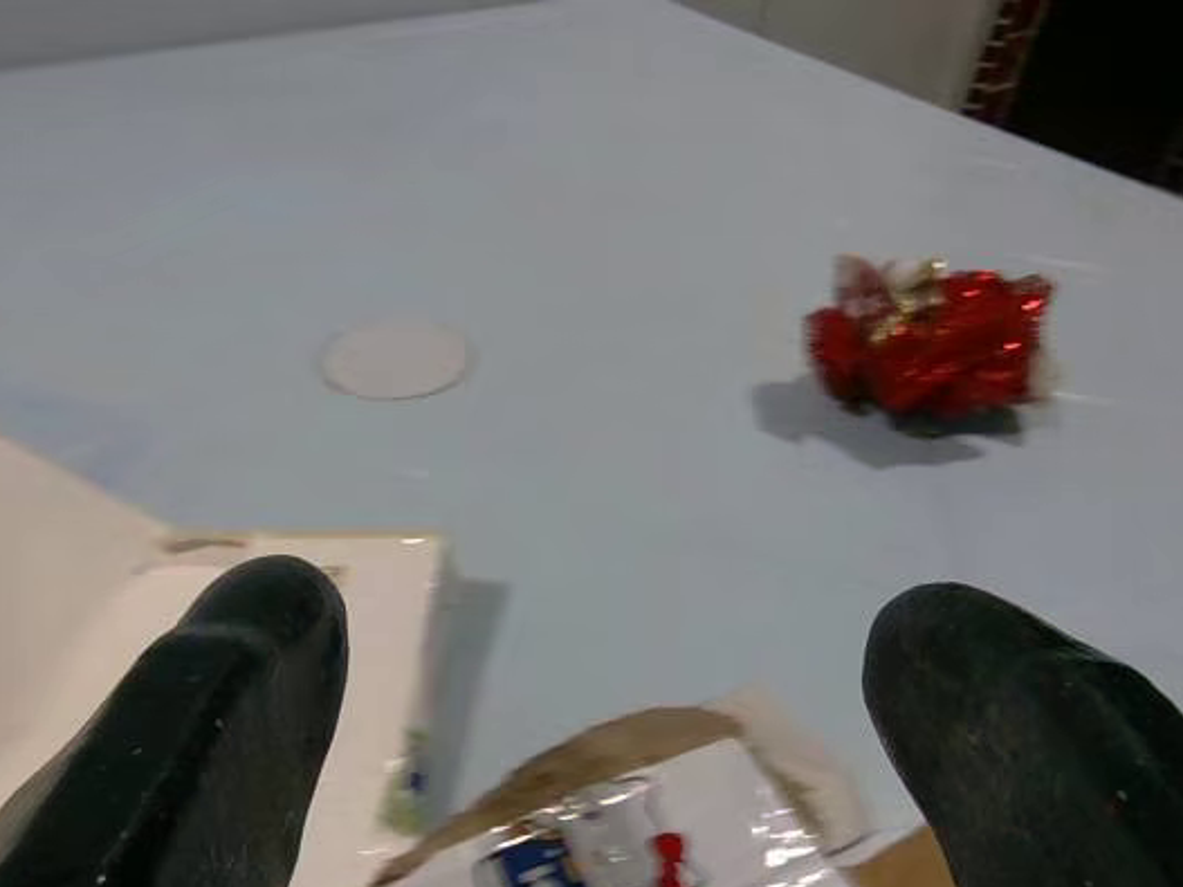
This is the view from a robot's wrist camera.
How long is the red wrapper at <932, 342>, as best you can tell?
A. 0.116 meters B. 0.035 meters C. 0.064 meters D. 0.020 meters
C.
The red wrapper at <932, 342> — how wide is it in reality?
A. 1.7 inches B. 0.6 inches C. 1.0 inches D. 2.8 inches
A.
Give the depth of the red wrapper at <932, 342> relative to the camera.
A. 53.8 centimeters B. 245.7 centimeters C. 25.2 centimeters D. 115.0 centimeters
C.
